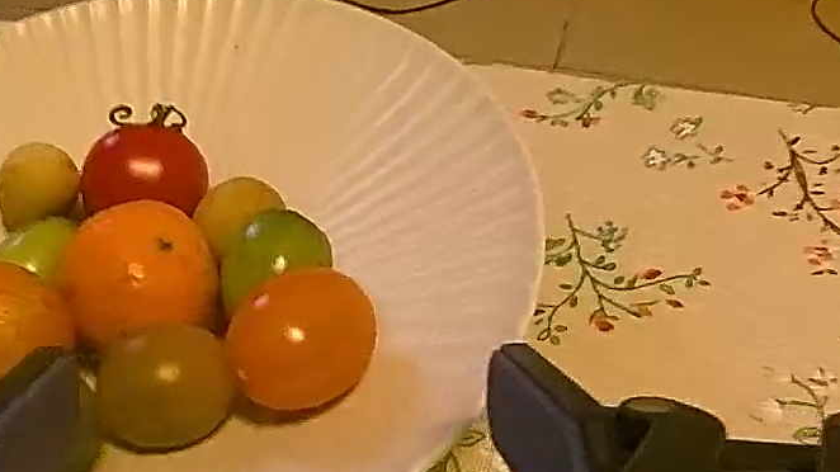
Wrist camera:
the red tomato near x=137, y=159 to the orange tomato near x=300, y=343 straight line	8.4 cm.
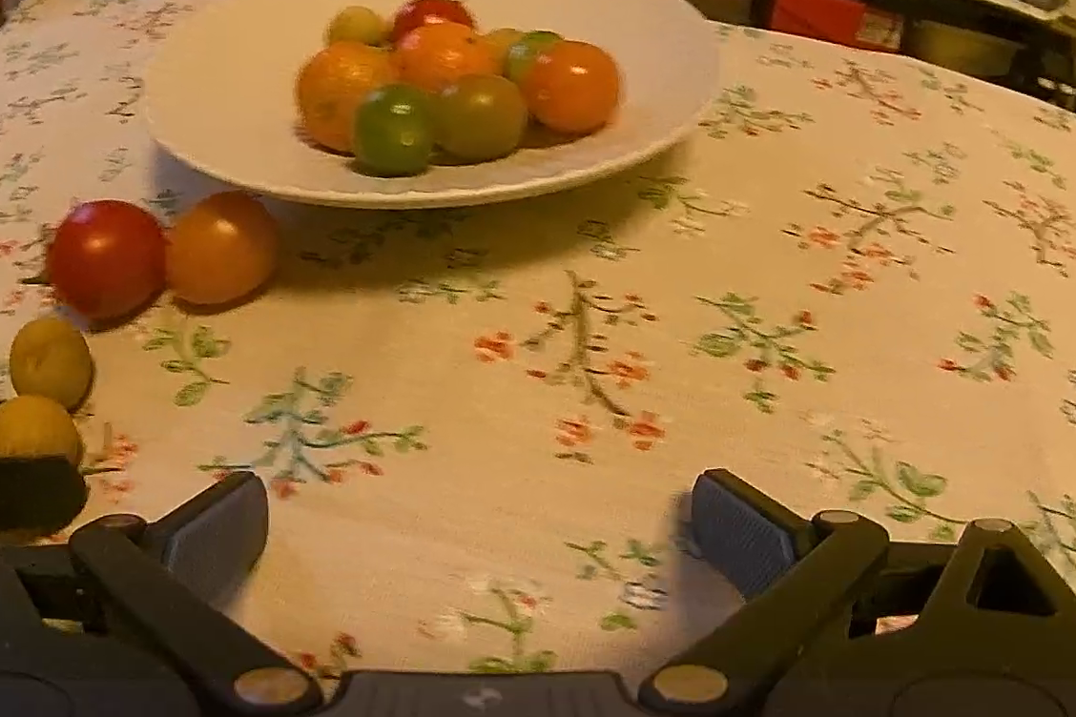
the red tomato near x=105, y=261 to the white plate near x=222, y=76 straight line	9.5 cm.
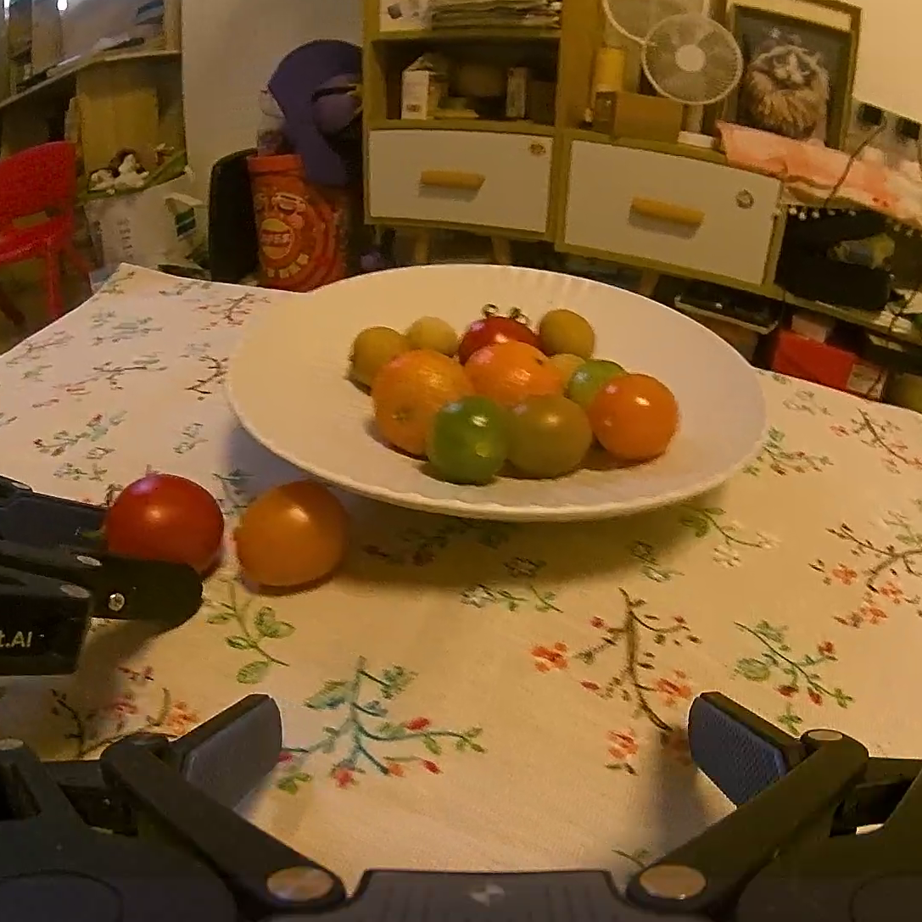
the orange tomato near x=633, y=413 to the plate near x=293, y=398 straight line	12.1 cm.
